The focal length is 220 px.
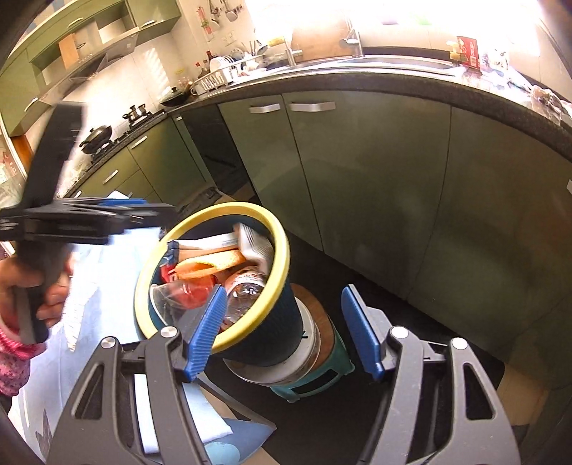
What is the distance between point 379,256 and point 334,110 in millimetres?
456

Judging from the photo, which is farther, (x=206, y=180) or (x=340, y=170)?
(x=206, y=180)

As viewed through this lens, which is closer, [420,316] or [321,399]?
[321,399]

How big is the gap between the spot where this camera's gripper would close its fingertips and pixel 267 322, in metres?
0.138

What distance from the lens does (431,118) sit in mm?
260

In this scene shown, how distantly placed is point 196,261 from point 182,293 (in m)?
0.045

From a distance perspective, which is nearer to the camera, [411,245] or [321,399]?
[411,245]

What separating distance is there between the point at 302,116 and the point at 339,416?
0.917 meters

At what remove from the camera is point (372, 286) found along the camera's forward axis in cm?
80.8

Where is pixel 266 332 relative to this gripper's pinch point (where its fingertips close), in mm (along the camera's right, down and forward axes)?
(-22, 88, 129)

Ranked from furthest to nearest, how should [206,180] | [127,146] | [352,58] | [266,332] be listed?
1. [206,180]
2. [127,146]
3. [352,58]
4. [266,332]

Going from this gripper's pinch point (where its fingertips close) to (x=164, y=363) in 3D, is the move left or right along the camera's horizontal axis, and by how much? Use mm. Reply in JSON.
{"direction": "left", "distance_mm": 40}

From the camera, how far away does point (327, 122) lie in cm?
44.6

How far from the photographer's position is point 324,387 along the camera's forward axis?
0.592 metres

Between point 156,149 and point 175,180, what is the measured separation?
12.08 inches

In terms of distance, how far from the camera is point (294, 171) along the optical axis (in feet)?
2.272

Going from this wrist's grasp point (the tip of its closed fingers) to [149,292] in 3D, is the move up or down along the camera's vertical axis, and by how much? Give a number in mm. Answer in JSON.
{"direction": "down", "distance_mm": 50}

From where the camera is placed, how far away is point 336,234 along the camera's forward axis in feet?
2.511

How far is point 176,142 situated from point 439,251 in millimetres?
1718

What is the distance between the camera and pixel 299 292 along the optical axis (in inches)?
20.52

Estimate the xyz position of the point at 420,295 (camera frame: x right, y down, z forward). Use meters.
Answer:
(0.443, 0.198, 0.596)

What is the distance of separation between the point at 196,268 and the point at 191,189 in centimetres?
163.2

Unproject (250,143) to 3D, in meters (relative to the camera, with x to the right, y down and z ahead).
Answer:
(-0.126, -0.342, 0.778)

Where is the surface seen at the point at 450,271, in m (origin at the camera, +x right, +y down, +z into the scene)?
(0.420, 0.094, 0.432)

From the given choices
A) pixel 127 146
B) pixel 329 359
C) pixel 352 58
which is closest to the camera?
pixel 329 359

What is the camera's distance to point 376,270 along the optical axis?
0.717 metres

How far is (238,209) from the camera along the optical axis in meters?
0.325
